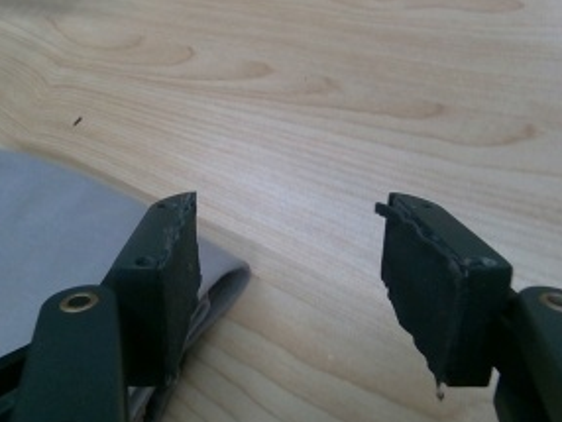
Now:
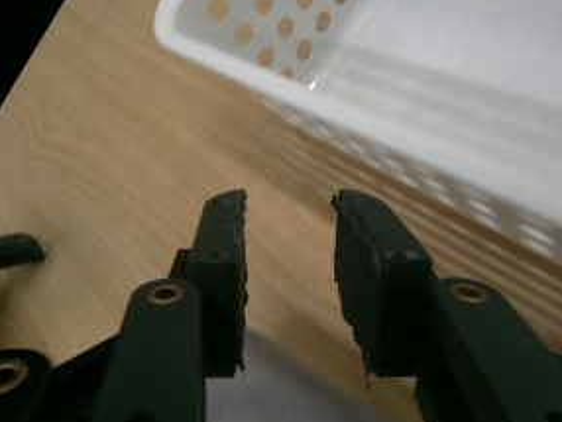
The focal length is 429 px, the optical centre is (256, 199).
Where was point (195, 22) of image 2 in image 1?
out of view
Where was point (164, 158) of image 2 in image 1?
out of view
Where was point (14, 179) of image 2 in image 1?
out of view
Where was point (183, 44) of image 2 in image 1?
out of view
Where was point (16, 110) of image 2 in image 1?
out of view
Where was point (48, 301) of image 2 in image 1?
out of view
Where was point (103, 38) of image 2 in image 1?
out of view
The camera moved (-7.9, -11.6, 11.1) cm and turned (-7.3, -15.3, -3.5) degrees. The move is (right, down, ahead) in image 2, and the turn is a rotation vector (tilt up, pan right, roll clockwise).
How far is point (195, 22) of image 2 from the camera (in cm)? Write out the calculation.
Match in image 1: out of view, so can't triangulate
Estimated depth ≈ 14.7 cm
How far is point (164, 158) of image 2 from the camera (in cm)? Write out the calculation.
Match in image 1: out of view, so can't triangulate
Estimated depth ≈ 23.6 cm
